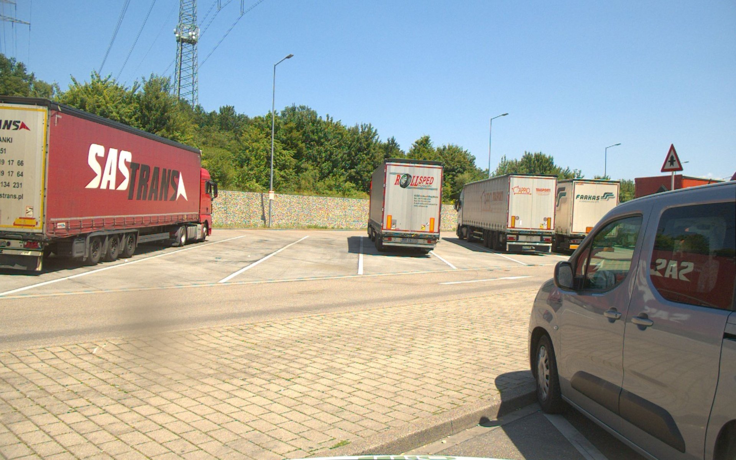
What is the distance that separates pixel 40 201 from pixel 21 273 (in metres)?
2.23

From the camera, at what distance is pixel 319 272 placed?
1895 centimetres

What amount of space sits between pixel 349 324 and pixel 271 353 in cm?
204

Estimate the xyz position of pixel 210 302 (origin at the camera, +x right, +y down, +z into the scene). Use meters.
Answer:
(-3.03, 1.34, 11.46)

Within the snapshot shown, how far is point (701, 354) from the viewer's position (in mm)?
3069

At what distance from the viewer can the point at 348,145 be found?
59689mm

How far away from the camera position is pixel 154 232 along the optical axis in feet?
78.0

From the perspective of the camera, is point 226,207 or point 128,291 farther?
point 226,207

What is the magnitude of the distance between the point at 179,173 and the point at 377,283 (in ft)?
39.9

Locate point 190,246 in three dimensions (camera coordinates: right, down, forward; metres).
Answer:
(-7.89, 0.82, 26.60)

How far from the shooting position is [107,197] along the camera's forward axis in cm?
1806

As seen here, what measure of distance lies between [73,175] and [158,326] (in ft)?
29.5

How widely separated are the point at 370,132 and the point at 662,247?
193 ft

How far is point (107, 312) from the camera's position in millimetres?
10041

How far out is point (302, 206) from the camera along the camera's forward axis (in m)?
51.2

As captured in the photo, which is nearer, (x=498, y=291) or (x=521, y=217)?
(x=498, y=291)

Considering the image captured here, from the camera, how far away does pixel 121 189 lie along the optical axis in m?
19.1

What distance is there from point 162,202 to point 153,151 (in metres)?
2.05

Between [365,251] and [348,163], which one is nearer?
[365,251]

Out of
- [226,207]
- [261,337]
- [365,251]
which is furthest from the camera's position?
[226,207]

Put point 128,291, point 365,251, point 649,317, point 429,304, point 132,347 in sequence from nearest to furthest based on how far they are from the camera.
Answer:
1. point 649,317
2. point 132,347
3. point 429,304
4. point 128,291
5. point 365,251

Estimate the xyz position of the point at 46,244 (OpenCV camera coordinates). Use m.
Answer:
(-7.79, 0.41, 14.72)

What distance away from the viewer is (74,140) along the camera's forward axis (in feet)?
52.0
